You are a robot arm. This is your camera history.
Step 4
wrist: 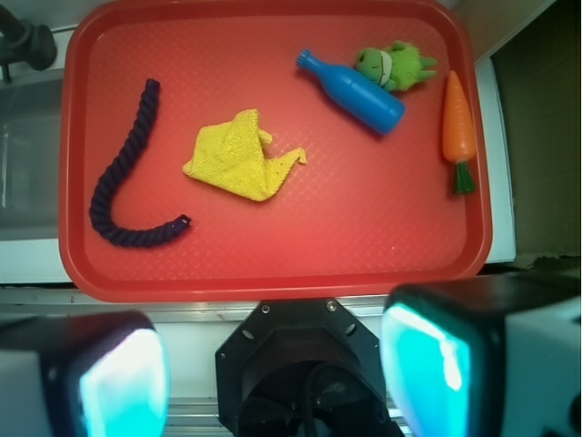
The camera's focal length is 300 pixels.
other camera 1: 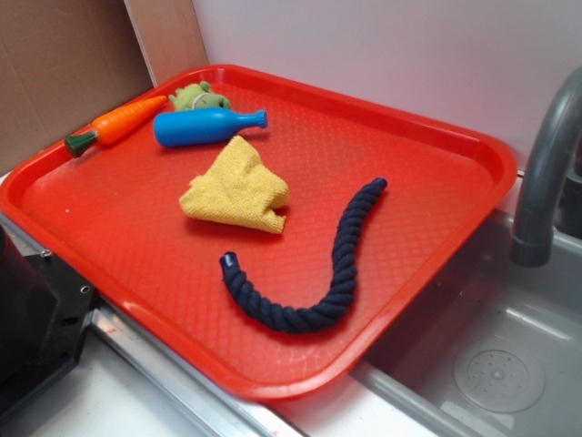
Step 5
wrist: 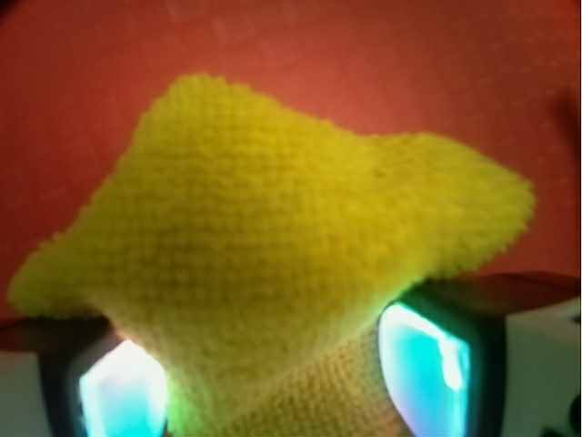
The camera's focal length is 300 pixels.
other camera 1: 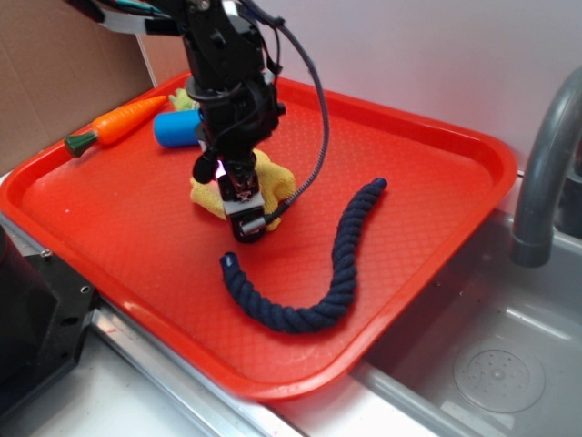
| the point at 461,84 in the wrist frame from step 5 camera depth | 79 mm. |
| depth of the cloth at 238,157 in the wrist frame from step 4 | 246 mm. |
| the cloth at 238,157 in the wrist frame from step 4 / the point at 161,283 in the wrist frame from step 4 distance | 137 mm. |
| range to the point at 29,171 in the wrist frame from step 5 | 67 mm. |
